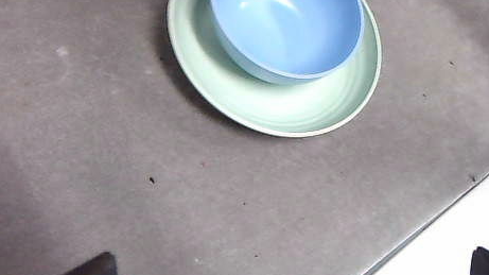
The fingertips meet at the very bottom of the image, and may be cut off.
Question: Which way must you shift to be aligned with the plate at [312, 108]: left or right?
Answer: right

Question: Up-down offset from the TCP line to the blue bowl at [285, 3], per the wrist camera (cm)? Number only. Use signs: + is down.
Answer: -3.5

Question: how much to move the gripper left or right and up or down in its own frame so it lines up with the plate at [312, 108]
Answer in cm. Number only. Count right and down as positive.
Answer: 1.5, 5.5

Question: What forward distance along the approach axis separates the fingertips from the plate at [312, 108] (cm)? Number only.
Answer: 33.6

